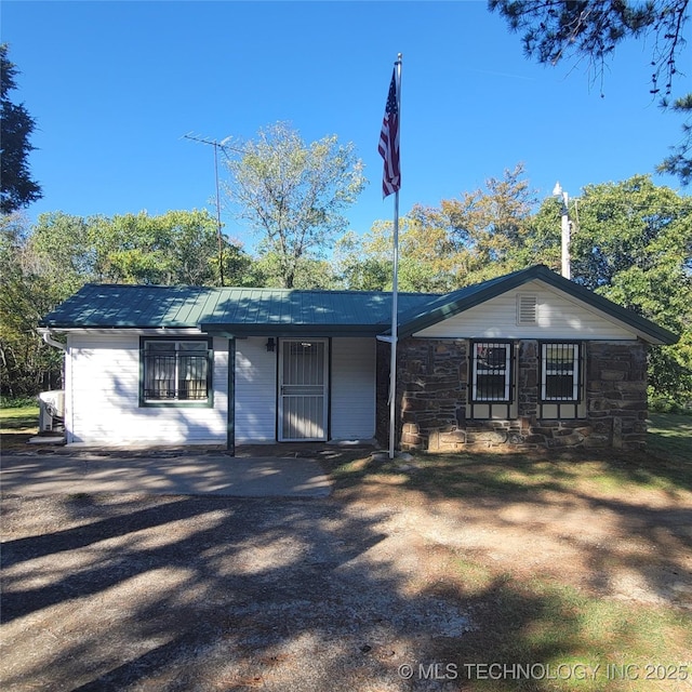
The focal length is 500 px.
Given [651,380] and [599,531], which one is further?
[651,380]

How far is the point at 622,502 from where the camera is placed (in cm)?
657

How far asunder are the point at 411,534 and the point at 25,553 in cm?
366

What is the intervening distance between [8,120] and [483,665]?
16.7m

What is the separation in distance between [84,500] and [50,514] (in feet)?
1.92

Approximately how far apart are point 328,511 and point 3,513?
3676 mm

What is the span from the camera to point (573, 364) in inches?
375

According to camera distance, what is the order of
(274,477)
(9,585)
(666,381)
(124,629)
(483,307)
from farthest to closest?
(666,381)
(483,307)
(274,477)
(9,585)
(124,629)

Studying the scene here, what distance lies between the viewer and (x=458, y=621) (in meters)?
3.51

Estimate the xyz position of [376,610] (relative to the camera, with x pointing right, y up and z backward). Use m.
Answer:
(0.22, -1.92, -3.63)

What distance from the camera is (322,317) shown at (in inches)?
424

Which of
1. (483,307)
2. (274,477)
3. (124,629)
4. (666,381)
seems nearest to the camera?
(124,629)

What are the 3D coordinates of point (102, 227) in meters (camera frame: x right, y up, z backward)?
(-13.86, 6.73, -28.39)

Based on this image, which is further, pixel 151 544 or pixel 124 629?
pixel 151 544

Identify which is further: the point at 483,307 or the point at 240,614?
the point at 483,307

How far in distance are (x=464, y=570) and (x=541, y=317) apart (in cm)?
622

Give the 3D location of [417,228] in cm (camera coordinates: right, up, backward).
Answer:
(446, 727, -3095)

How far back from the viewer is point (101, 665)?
2.90m

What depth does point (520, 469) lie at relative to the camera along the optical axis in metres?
8.12

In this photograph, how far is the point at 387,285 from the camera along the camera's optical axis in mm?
27266

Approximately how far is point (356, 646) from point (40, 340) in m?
18.6

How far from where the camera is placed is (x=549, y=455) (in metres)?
9.22

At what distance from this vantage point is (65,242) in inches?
1129
